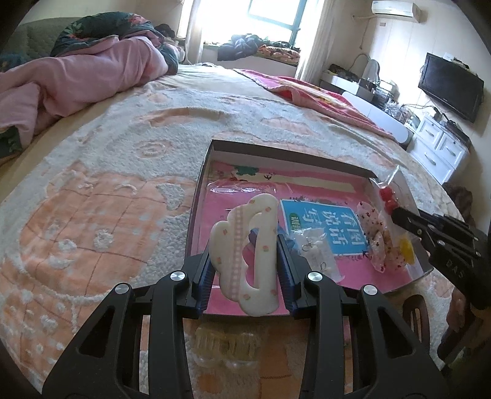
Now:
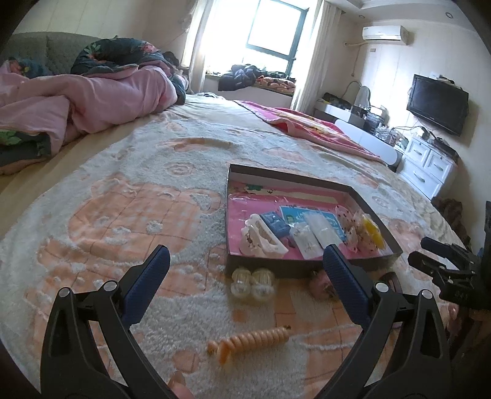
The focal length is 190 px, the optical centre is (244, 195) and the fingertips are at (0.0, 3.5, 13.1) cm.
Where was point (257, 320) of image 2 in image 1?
[234, 389]
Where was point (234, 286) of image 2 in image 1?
[197, 356]
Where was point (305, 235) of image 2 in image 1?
[319, 251]
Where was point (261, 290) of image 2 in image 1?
[238, 363]
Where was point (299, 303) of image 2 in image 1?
[297, 359]
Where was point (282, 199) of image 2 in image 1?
[284, 189]
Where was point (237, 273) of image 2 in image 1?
[201, 336]
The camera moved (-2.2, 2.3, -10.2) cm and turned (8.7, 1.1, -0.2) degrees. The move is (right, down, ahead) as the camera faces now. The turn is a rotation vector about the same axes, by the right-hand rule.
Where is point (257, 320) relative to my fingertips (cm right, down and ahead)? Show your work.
Match in image 1: (234, 389)
Lens distortion: too large to triangulate
Estimated depth ≈ 16.1 cm
Right of the camera ≈ 1.3 cm
Down from the camera ≈ 12.5 cm
Offset = (right, down, depth) − fingertips = (1.3, 12.5, 16.1) − (0.0, 3.5, 13.1) = (1.3, 9.0, 3.0) cm
Would the fingertips close on that exact spot? no
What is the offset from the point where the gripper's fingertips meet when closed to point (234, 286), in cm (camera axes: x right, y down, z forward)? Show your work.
Match in image 1: (197, 356)
Lens distortion: too large to triangulate
Estimated depth ≈ 17.0 cm
Right of the camera ≈ -1.0 cm
Down from the camera ≈ 8.9 cm
Offset = (right, down, depth) − fingertips = (-1.0, 8.9, 17.0) − (0.0, 3.5, 13.1) = (-1.0, 5.4, 3.9) cm
Would the fingertips close on that exact spot? no
